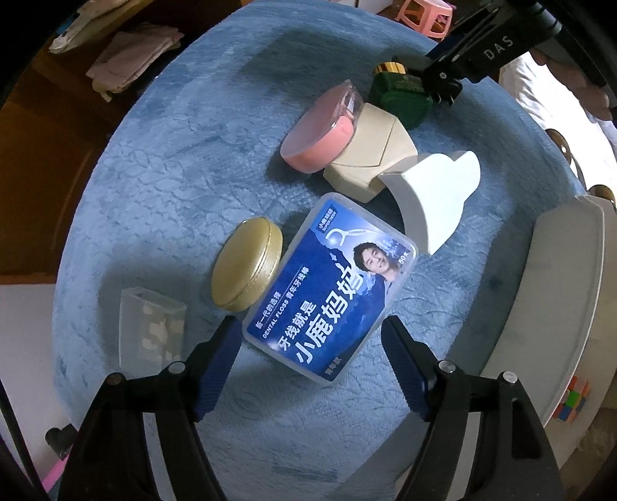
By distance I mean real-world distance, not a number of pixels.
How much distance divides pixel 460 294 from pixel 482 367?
0.225 ft

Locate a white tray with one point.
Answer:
(555, 301)

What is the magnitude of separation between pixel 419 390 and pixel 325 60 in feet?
0.719

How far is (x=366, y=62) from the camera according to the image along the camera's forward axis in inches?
5.59

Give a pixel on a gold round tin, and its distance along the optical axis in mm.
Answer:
[246, 279], 103 mm

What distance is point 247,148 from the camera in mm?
139

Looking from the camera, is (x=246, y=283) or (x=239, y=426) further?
(x=239, y=426)

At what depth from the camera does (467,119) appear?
0.462 feet

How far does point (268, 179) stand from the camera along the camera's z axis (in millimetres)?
139

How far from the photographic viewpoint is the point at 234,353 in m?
0.097

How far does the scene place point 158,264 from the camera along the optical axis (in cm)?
13.7

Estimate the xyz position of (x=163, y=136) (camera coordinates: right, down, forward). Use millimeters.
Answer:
(-112, -93, 140)

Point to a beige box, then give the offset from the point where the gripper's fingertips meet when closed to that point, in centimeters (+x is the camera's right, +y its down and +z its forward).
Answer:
(370, 153), offset (3.3, -9.1, -1.4)

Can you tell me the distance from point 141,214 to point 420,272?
7.69 inches

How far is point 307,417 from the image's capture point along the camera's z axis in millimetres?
134

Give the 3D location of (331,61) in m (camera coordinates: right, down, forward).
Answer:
(0.017, -0.159, 0.142)

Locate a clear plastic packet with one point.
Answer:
[148,328]

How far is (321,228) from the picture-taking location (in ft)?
0.353

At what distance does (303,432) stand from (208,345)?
0.106 meters

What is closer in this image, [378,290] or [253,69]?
[378,290]

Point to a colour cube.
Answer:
(572, 399)

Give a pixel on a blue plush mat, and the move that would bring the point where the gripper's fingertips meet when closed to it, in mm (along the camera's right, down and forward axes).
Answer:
[162, 162], offset (-108, -105, 9)
